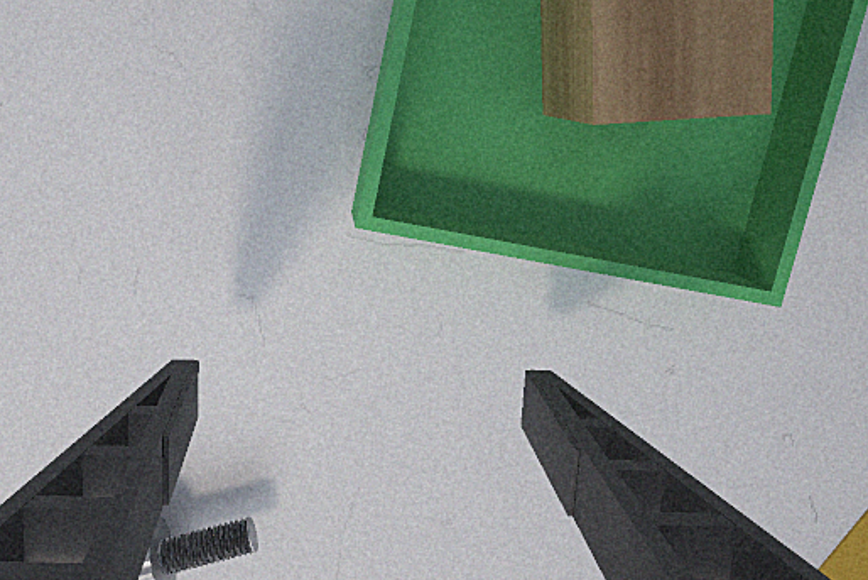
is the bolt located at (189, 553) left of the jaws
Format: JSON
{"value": true}
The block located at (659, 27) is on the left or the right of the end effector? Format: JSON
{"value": "right"}
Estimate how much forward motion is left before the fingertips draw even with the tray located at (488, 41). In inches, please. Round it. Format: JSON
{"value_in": 1}
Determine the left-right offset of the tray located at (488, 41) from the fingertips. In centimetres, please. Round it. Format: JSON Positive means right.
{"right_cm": 3}
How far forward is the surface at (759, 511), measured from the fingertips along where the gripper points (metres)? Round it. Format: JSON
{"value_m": 0.03}
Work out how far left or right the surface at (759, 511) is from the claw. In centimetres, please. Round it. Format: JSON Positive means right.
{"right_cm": 10}
